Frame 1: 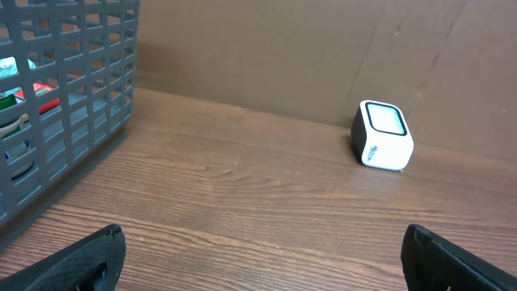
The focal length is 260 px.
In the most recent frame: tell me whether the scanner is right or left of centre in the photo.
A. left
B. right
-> B
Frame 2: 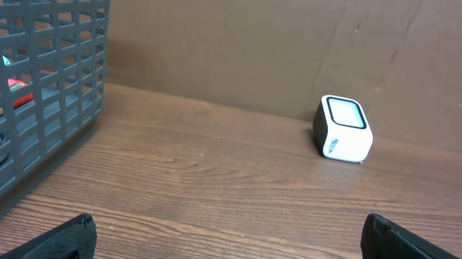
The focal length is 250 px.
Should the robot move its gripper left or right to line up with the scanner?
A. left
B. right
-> B
